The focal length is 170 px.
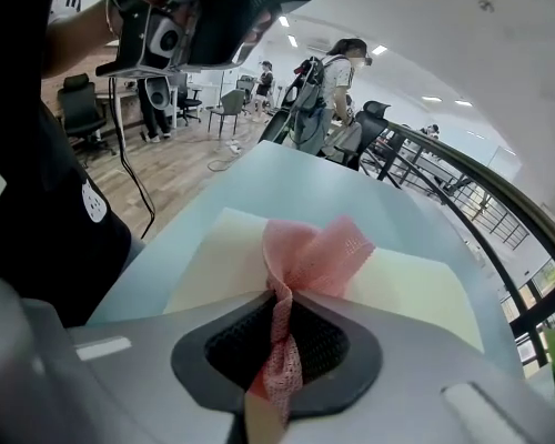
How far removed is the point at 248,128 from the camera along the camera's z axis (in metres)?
3.191

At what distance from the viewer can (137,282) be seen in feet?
0.463

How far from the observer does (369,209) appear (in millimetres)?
382

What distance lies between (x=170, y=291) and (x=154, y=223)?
3.994 feet

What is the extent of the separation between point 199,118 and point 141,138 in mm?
1431

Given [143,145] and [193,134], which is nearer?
[143,145]

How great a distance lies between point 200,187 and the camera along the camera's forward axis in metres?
1.486

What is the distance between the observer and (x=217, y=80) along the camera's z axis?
329.9 cm

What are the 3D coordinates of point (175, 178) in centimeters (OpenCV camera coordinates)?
(-102.2, -42.4, 149.4)

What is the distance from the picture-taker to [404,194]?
549 millimetres

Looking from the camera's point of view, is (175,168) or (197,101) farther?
(197,101)

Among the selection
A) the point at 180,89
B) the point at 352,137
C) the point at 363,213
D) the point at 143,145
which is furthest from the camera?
the point at 180,89

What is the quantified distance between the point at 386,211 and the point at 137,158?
2.403 m

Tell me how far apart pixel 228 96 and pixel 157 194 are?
1.773m

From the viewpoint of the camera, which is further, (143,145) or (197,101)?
(197,101)

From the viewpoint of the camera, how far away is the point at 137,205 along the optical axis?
1.123 metres

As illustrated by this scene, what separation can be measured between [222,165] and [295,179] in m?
1.700

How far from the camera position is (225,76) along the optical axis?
355.2 cm

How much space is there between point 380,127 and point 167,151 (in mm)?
2455

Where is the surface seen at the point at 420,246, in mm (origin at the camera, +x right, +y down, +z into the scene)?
(333, 65, 322)

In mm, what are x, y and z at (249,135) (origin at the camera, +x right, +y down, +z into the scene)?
(-531, -1579, 2819)

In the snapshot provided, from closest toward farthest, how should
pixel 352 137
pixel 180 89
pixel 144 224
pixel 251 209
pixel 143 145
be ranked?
pixel 251 209, pixel 144 224, pixel 352 137, pixel 143 145, pixel 180 89

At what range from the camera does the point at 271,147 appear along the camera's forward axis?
0.522 m
